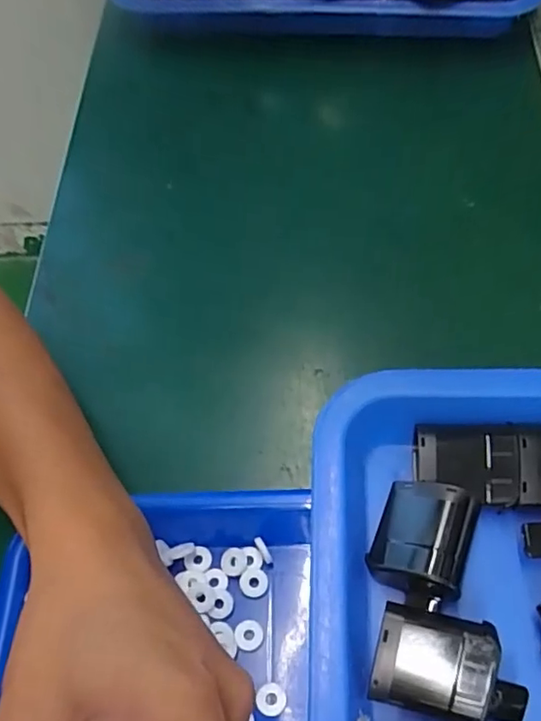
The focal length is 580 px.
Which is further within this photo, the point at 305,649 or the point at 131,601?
the point at 305,649

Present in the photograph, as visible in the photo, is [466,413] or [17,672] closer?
[17,672]

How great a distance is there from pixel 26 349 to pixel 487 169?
0.330 metres

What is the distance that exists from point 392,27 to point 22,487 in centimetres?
44.5

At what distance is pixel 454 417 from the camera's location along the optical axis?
0.254 m

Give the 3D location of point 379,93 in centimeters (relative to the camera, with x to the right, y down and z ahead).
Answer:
(8.6, -19.3, 49.5)

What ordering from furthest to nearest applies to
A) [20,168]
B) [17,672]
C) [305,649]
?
[20,168], [305,649], [17,672]

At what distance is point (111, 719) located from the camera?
0.139 m

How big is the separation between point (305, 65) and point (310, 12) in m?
0.035

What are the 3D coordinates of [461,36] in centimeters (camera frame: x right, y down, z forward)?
(14.6, -23.2, 49.3)

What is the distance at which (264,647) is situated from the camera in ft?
0.805

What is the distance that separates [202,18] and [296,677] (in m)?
0.482

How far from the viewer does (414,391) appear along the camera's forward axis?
0.823 feet

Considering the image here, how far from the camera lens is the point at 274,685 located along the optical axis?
232 mm

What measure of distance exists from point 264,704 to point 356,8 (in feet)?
1.560

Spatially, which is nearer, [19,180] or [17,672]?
[17,672]

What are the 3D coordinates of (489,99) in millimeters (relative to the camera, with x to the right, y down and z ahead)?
(157, -174, 453)

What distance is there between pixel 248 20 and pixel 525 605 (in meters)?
0.469

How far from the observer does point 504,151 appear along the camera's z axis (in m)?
0.430

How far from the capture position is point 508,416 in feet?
0.822

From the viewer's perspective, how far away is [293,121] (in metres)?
0.519

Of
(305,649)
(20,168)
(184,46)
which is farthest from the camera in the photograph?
(184,46)

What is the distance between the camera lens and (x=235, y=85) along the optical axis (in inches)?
20.42
